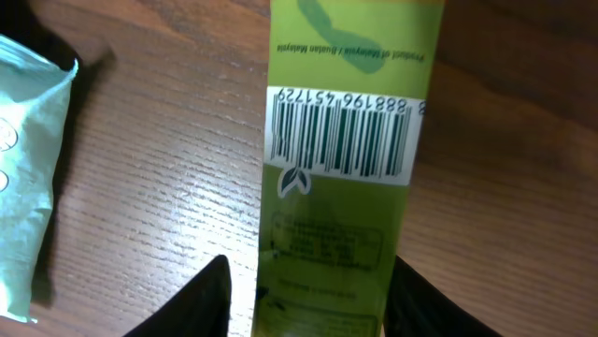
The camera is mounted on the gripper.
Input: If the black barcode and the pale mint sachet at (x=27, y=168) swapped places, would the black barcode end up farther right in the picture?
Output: no
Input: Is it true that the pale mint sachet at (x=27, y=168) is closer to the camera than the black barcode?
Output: no
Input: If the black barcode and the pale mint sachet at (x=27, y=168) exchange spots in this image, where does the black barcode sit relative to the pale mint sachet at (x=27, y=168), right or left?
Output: left
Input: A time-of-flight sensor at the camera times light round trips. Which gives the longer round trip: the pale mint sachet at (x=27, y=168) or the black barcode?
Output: the pale mint sachet
